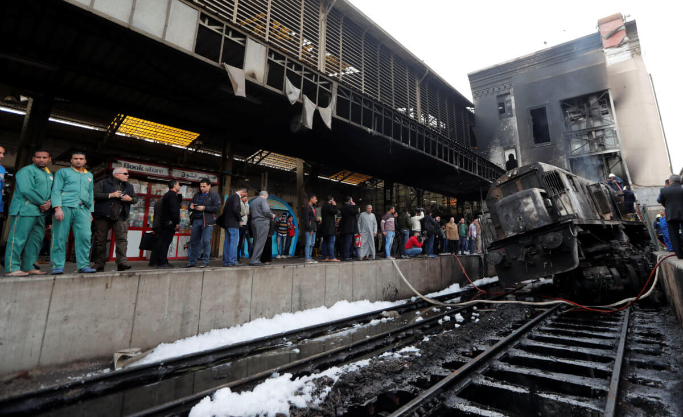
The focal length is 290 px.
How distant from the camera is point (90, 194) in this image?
178 inches

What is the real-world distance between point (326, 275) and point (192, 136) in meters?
8.10

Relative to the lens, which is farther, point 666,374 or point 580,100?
point 580,100

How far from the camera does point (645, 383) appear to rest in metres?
3.02

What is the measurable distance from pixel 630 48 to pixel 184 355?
31.5 m

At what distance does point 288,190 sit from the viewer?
17953mm

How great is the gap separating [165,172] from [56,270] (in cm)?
631

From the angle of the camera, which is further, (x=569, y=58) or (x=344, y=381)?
(x=569, y=58)

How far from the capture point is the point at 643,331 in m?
4.86

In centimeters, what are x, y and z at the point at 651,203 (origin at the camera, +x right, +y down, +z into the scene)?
(1991, -29, 1881)

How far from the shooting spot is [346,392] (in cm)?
293

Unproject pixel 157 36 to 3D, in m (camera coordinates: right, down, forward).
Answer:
(-3.79, -3.55, 6.04)

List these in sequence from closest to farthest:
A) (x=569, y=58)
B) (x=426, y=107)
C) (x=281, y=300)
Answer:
(x=281, y=300), (x=426, y=107), (x=569, y=58)

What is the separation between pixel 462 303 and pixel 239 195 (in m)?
5.88

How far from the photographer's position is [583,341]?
432 cm

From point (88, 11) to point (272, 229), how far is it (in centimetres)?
606

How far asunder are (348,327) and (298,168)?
9733 mm

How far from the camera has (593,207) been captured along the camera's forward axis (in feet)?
28.0

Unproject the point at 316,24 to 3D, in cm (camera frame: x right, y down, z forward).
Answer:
(-89, -663, 1055)

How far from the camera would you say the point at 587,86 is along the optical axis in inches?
850

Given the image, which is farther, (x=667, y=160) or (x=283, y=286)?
(x=667, y=160)

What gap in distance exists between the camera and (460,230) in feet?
45.3

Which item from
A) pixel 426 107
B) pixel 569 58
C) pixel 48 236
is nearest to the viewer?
pixel 48 236
